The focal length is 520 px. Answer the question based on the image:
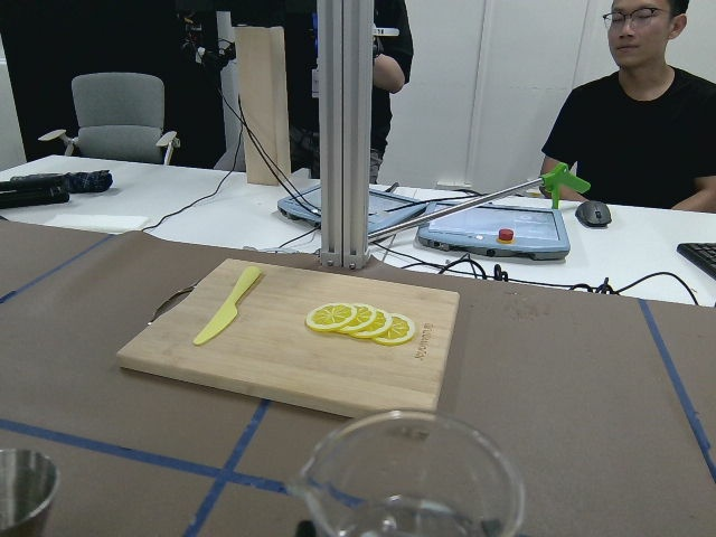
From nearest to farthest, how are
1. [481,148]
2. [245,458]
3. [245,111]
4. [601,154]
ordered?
[245,458]
[245,111]
[601,154]
[481,148]

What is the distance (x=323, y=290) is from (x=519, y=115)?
2073 mm

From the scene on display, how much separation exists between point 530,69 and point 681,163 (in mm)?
1058

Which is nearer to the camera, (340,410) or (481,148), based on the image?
(340,410)

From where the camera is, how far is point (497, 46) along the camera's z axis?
232.0 cm

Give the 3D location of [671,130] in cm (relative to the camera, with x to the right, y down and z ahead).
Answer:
(88.1, -38.5, 145.4)

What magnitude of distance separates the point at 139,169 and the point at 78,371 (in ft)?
3.720

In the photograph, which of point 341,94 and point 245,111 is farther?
point 245,111

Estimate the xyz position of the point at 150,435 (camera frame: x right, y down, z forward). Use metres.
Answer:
(-0.185, 0.150, 0.459)

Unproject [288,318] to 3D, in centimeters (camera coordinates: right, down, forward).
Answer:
(-8.2, 6.0, 59.9)

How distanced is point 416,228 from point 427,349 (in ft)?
2.061

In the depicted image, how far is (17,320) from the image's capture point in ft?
2.044

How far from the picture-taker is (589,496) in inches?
16.14

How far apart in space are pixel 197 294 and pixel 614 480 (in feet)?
1.601

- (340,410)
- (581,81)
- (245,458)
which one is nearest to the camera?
(245,458)

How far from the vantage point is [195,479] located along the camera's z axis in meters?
0.418

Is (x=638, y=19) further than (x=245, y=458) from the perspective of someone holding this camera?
Yes

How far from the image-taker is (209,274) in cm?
69.1

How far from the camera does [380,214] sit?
113.8 centimetres

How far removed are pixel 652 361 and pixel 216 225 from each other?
89.8 centimetres

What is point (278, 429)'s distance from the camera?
1.536 feet

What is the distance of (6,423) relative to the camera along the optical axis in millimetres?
470

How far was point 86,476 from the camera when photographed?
0.419 m
